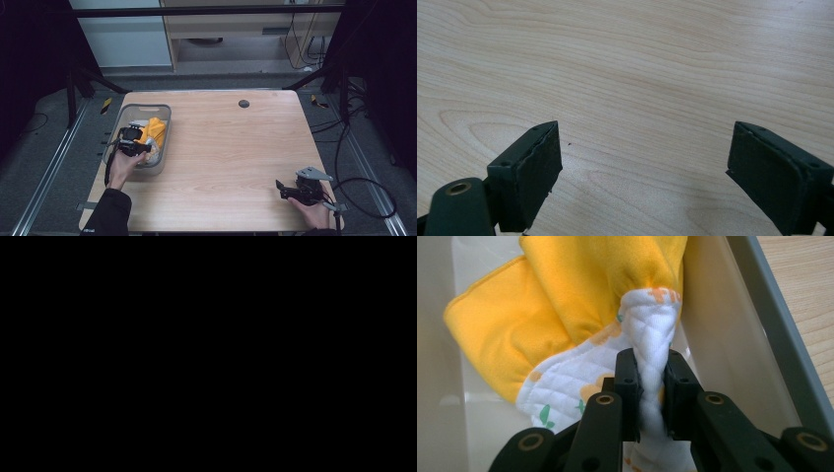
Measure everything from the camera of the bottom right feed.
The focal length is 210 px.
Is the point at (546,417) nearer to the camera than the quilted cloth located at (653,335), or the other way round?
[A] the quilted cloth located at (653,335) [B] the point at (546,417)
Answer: A
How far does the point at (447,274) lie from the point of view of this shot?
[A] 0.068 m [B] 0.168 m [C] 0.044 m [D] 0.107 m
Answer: B
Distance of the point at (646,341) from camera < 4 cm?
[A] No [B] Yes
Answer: A
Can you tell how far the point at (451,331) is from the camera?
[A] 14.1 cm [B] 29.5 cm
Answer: A
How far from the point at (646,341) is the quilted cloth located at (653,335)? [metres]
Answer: 0.004 m
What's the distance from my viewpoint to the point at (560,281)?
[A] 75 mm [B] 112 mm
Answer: B
